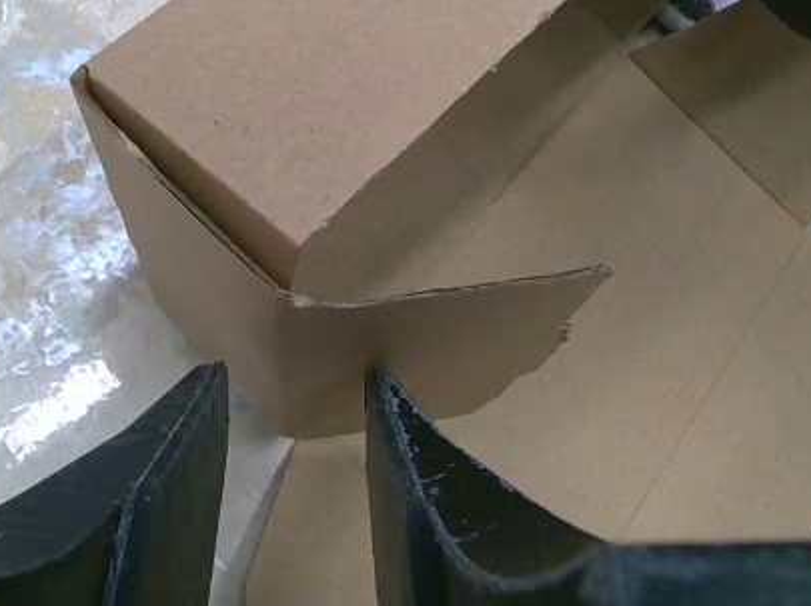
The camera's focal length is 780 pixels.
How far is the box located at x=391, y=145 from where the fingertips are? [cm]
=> About 5.2 centimeters.
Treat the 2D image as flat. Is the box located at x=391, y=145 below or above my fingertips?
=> Above.
